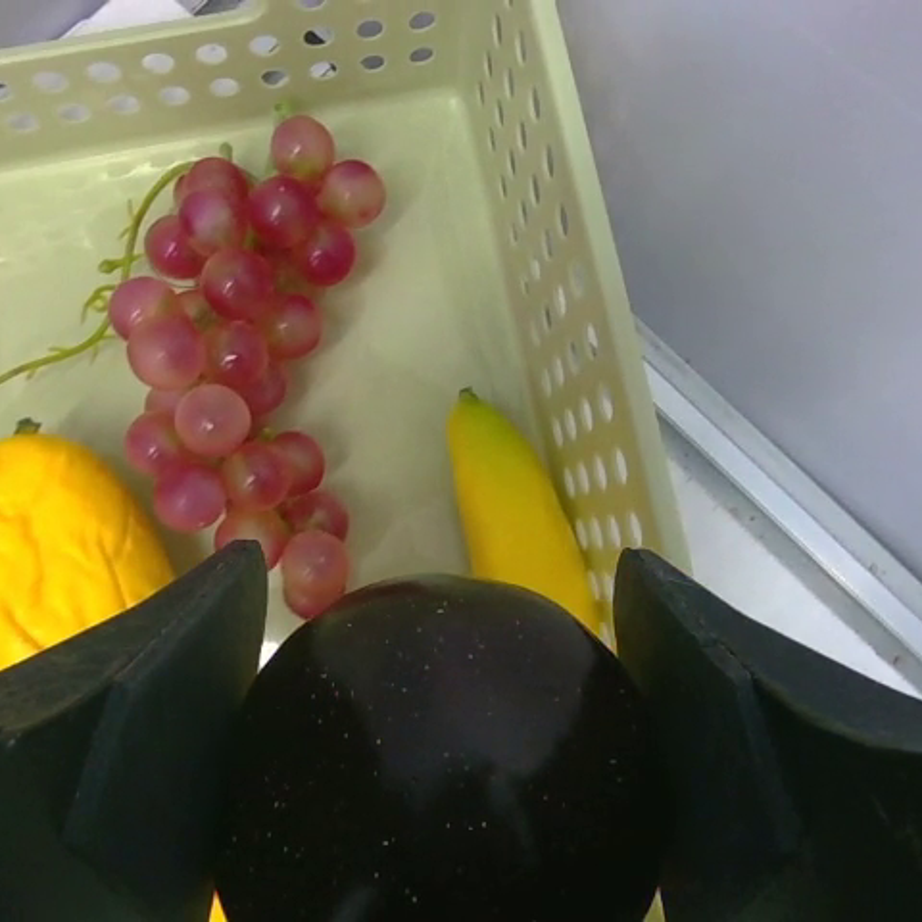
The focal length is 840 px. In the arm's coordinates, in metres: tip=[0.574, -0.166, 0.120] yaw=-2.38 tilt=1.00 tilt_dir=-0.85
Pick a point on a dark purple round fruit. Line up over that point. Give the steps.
Dark purple round fruit: at (435, 769)
Spot straight below the gripper: (437, 562)
Error right in the image ≈ -0.002 m
Error up in the image ≈ -0.023 m
Image right, in the arm's axes = (cos(yaw), sin(yaw)) = (cos(-2.38), sin(-2.38)) = (-0.724, -0.690)
Image up, in the arm's axes = (-sin(yaw), cos(yaw)) = (0.690, -0.724)
Move = error right × image right + error up × image up = -0.002 × (-0.724, -0.690) + (-0.023) × (0.690, -0.724) = (-0.014, 0.018) m
Target = tip + move = (0.574, -0.166) + (-0.014, 0.018) = (0.560, -0.148) m
Distance to move = √((-0.014)² + 0.018²) = 0.023 m
Lined up before moving (within 0.02 m)? 0.023 ≥ 0.02, so no
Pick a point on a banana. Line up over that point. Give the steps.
Banana: at (511, 509)
Spot straight below the gripper: (437, 562)
Error right in the image ≈ 0.023 m
Error up in the image ≈ 0.014 m
Image right, in the arm's axes = (cos(yaw), sin(yaw)) = (cos(-2.38), sin(-2.38)) = (-0.724, -0.690)
Image up, in the arm's axes = (-sin(yaw), cos(yaw)) = (0.690, -0.724)
Move = error right × image right + error up × image up = 0.023 × (-0.724, -0.690) + 0.014 × (0.690, -0.724) = (-0.007, -0.026) m
Target = tip + move = (0.574, -0.166) + (-0.007, -0.026) = (0.567, -0.192) m
Distance to move = √((-0.007)² + (-0.026)²) = 0.027 m
Lined up before moving (within 0.02 m)? 0.027 ≥ 0.02, so no
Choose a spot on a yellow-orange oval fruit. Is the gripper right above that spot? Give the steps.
Yellow-orange oval fruit: at (52, 538)
Spot straight below the gripper: (437, 562)
Error right in the image ≈ -0.091 m
Error up in the image ≈ 0.006 m
Image right, in the arm's axes = (cos(yaw), sin(yaw)) = (cos(-2.38), sin(-2.38)) = (-0.724, -0.690)
Image up, in the arm's axes = (-sin(yaw), cos(yaw)) = (0.690, -0.724)
Move = error right × image right + error up × image up = -0.091 × (-0.724, -0.690) + 0.006 × (0.690, -0.724) = (0.070, 0.058) m
Target = tip + move = (0.574, -0.166) + (0.070, 0.058) = (0.644, -0.108) m
Distance to move = √(0.070² + 0.058²) = 0.091 m
Lined up (within 0.02 m)? 0.091 ≥ 0.02, so no
